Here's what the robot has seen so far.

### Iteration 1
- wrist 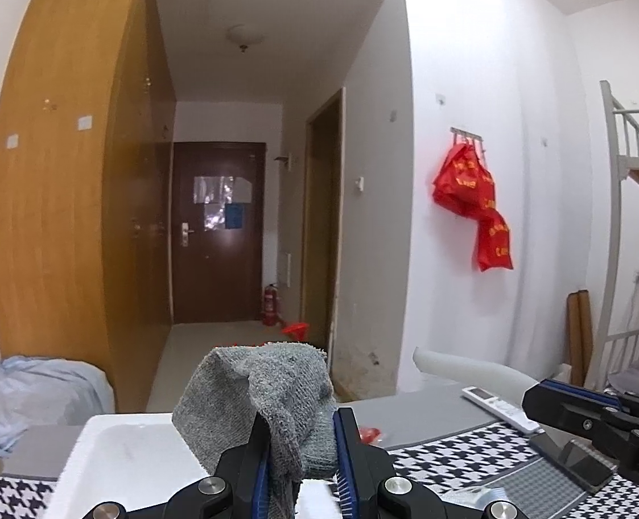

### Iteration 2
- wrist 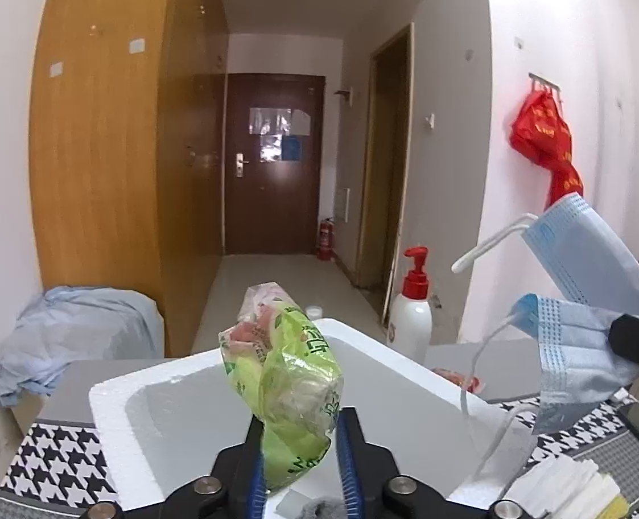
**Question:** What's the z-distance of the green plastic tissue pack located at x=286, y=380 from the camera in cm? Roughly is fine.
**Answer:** 10 centimetres

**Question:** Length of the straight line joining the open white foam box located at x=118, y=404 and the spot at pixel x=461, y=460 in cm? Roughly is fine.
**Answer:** 18 centimetres

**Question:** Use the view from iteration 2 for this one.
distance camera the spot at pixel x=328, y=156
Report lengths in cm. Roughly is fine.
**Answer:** 378 centimetres

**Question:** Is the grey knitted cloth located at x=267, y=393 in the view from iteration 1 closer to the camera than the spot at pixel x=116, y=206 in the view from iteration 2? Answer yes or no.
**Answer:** Yes

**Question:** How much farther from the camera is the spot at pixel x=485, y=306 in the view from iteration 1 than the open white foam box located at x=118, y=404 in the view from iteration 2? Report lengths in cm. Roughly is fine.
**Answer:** 151 centimetres

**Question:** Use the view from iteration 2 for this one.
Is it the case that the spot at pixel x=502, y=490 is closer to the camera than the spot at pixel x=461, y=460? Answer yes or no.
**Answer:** Yes

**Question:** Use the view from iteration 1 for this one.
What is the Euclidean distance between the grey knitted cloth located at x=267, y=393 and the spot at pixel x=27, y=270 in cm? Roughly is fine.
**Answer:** 154 centimetres

